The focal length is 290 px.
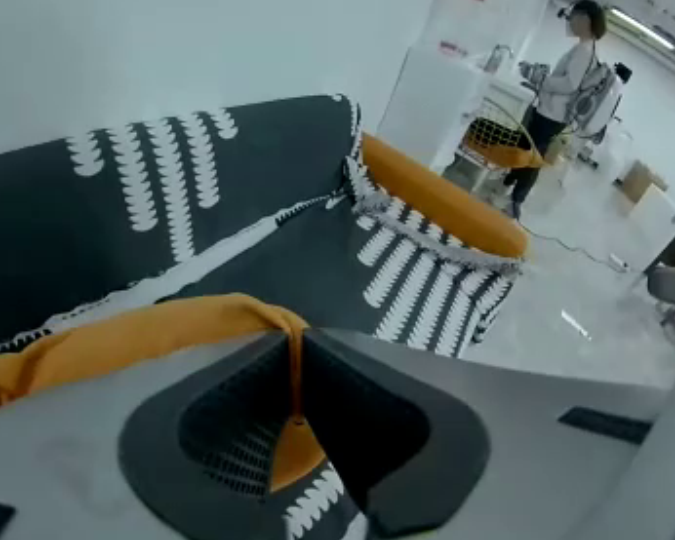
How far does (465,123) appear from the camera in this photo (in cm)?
108.3

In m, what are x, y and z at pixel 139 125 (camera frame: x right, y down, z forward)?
(-0.319, -0.220, 0.368)

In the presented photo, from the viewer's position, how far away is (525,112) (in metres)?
1.608

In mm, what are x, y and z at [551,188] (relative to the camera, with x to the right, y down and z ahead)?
(1960, -620, 2399)

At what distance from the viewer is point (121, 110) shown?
0.339 m

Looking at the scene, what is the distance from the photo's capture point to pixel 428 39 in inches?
34.71

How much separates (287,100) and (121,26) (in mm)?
409

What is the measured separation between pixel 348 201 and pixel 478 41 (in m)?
0.765

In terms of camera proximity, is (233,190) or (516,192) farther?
(516,192)

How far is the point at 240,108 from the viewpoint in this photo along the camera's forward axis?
0.508m

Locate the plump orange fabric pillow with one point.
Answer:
[96,347]

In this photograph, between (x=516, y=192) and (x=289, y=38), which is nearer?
(x=289, y=38)

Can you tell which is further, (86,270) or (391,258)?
(391,258)

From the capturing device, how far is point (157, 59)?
32.3 centimetres

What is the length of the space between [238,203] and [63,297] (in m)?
0.383

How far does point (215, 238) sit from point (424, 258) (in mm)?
532

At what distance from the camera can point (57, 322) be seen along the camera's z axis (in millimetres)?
387

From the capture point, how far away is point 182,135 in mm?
420
